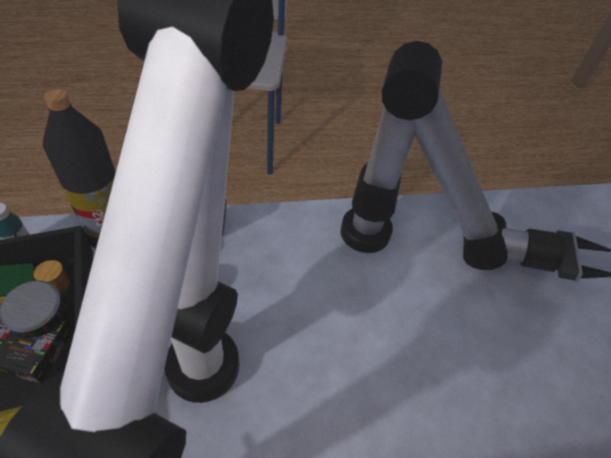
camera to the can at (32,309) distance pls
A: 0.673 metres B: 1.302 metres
A: 0.673 metres
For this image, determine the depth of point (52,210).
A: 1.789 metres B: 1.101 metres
A: 1.789 metres
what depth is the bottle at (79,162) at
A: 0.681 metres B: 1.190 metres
A: 0.681 metres
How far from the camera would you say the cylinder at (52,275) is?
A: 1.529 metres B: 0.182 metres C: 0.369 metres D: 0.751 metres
D: 0.751 metres
